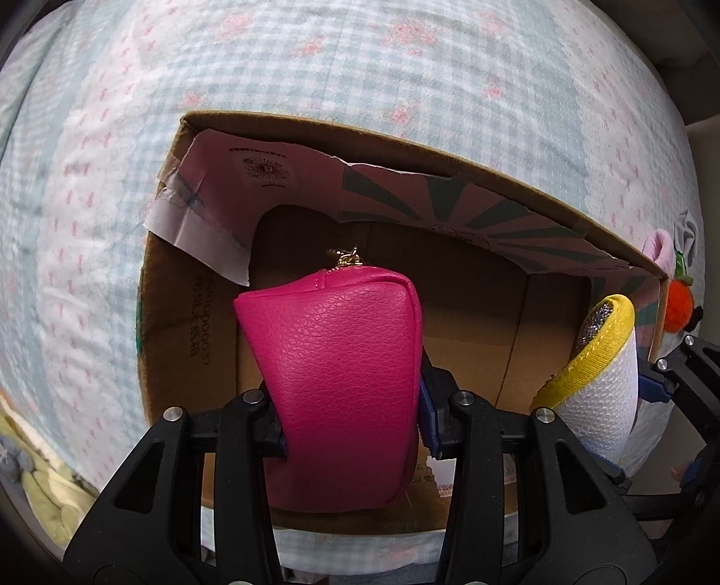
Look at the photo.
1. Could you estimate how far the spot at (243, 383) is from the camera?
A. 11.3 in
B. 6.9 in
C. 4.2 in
B. 6.9 in
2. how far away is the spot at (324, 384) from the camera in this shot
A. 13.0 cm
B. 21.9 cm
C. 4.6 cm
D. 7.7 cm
D. 7.7 cm
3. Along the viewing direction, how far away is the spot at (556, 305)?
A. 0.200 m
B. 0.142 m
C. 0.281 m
A. 0.200 m
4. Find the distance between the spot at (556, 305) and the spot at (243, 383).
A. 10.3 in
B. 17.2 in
A. 10.3 in
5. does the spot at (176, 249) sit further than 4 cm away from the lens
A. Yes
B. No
A. Yes
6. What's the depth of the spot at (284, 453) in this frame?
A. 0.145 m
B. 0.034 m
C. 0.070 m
C. 0.070 m
